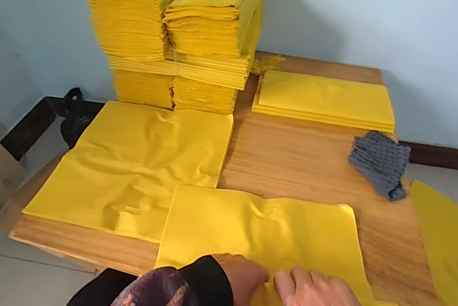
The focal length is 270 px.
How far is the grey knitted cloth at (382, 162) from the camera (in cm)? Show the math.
Edge pixels: (381, 132), (382, 197)
Physical span ≈ 13.2 cm
Span in pixels = √((382 - 381)² + (197 - 132)²) = 65 px
Depth = focal length × physical span / span in pixels = 270 × 13.2 / 65 = 54.8 cm
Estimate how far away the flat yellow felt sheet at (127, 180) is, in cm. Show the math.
Edge pixels: (24, 213), (232, 117)
Physical span ≈ 46.6 cm
Span in pixels = √((232 - 24)² + (213 - 117)²) = 229 px
Depth = focal length × physical span / span in pixels = 270 × 46.6 / 229 = 54.9 cm
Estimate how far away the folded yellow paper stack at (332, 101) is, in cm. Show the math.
Edge pixels: (256, 88), (392, 110)
Physical span ≈ 33.4 cm
Span in pixels = √((392 - 256)² + (110 - 88)²) = 138 px
Depth = focal length × physical span / span in pixels = 270 × 33.4 / 138 = 65.3 cm
